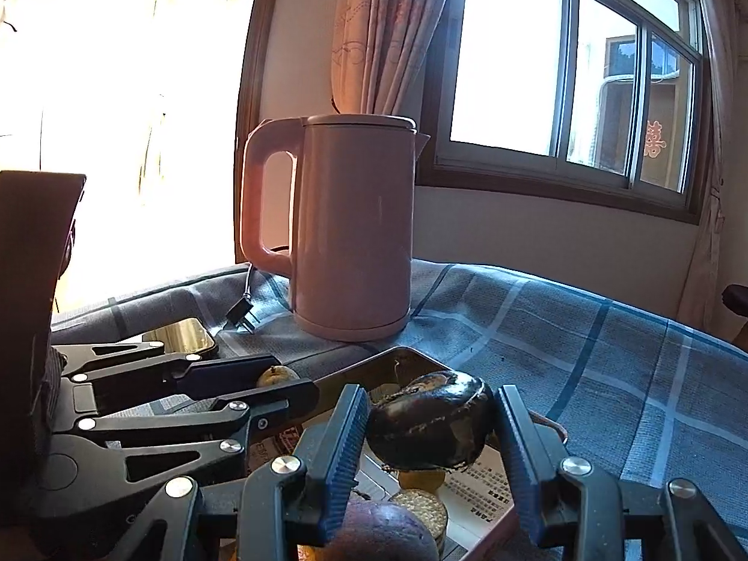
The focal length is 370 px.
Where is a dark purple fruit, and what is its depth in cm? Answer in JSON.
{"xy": [438, 423], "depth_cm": 9.8}
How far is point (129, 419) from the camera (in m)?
0.089
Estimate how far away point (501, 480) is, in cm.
21.8
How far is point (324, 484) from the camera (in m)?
0.072
